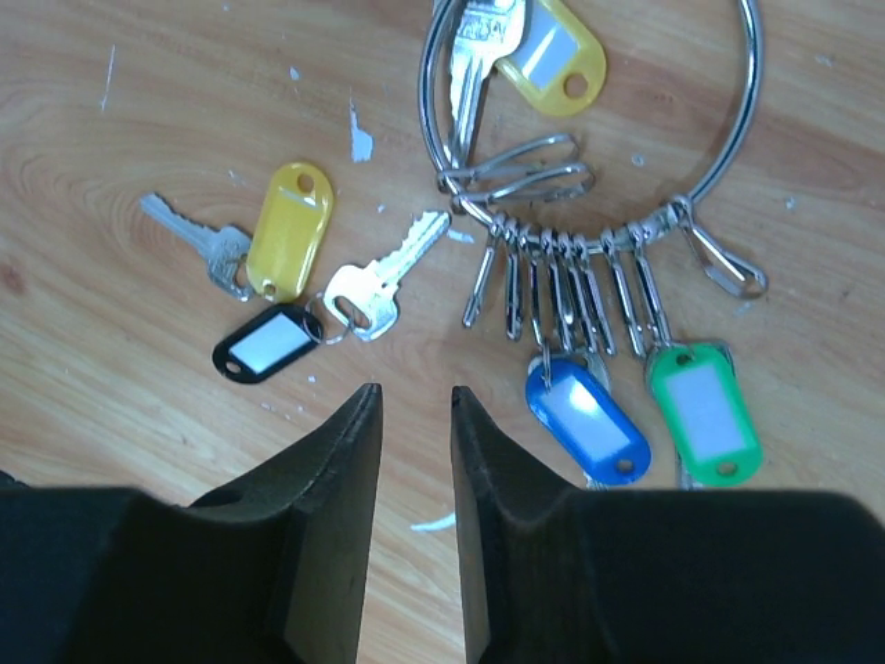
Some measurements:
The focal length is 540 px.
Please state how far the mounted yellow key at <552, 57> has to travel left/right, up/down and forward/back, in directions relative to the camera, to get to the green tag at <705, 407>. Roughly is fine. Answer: Right by 5 cm, down by 9 cm and forward by 2 cm.
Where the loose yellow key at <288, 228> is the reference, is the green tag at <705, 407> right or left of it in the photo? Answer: Right.
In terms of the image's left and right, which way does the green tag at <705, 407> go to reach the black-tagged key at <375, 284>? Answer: Left.
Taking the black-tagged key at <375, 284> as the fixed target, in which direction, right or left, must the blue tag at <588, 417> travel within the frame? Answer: Left.
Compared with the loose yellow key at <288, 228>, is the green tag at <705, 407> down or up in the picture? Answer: Down.
